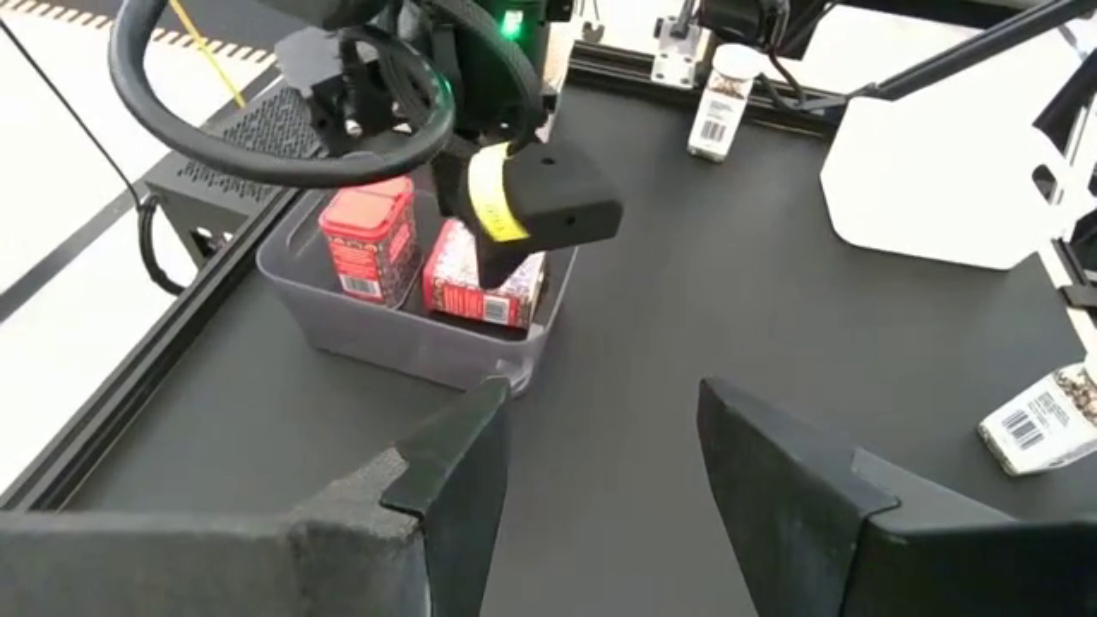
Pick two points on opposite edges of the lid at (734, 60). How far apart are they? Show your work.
Physical size ≈ 4.6 cm
Edge pixels: (713, 60), (761, 60)
Apparent size = 761 − 713 = 48 px
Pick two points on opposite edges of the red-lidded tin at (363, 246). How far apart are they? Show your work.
Physical size ≈ 6.2 cm
Edge pixels: (330, 250), (415, 241)
Apparent size = √((415 − 330)² + (250 − 241)²) = 85 px
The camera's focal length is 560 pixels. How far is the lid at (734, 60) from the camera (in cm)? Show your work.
Depth = focal length × physical size ÷ apparent size = 560 × 4.6 ÷ 48 = 53.7 cm
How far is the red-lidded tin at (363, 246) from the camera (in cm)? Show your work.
Depth = focal length × physical size ÷ apparent size = 560 × 6.2 ÷ 85 = 40.8 cm
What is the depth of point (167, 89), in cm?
206.1
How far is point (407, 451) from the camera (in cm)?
7.5
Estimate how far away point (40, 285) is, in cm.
142.6
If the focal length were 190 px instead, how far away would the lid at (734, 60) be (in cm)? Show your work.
Depth = focal length × physical size ÷ apparent size = 190 × 4.6 ÷ 48 = 18.2 cm
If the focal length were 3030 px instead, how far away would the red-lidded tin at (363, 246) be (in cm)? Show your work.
Depth = focal length × physical size ÷ apparent size = 3030 × 6.2 ÷ 85 = 221.0 cm
